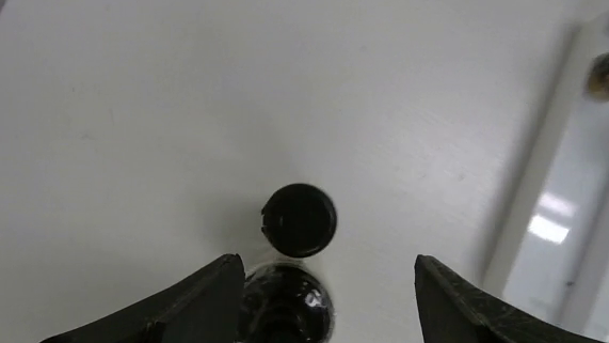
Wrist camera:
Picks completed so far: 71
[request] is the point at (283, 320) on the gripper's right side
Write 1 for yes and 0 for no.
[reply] 0
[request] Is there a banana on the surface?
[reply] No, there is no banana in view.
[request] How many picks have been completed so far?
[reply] 71 picks
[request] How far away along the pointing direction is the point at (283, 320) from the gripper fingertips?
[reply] About 0.006 m, forward only.
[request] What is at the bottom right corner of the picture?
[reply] A black gripper finger
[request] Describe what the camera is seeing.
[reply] A dark object with a round black top stands on a plain pale grey surface, near two black gripper fingers at the bottom edge. On the right is part of a blurry, pale tray-like item with a raised rim and a bright reflection. A small brownish thing is partly visible at the upper right edge.
